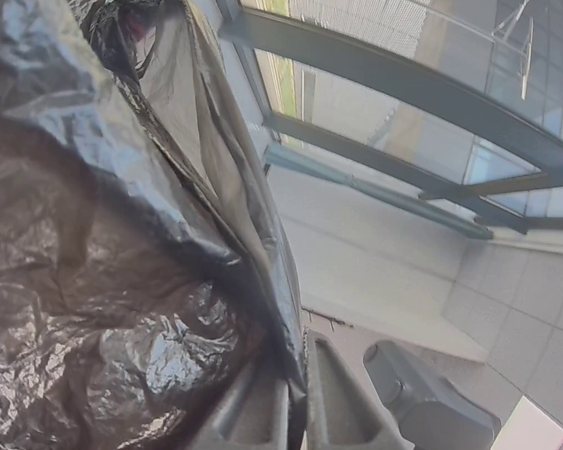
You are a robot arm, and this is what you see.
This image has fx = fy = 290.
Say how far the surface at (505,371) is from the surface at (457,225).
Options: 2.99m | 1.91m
1.91m

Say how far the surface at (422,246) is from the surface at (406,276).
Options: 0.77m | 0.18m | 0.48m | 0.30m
0.48m

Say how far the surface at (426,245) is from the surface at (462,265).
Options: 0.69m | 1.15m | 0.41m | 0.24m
0.69m

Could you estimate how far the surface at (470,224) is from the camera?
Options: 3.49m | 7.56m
3.49m

